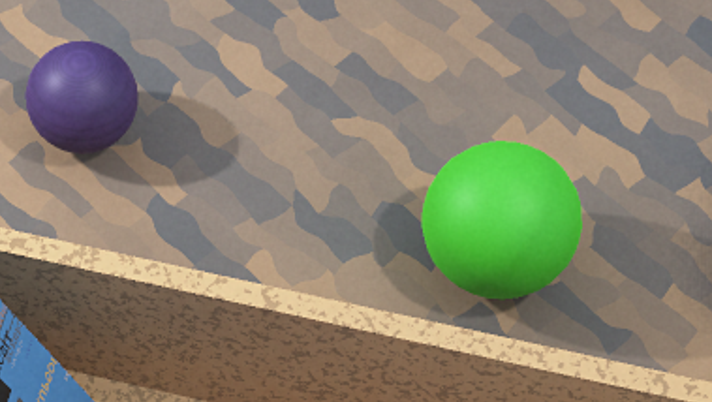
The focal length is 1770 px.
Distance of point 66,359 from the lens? 0.62 m
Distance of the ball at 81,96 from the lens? 0.65 m
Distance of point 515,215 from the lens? 0.62 m
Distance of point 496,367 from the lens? 0.56 m
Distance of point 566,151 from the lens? 0.70 m
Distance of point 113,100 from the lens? 0.66 m
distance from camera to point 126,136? 0.69 m
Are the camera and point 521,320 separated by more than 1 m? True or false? False
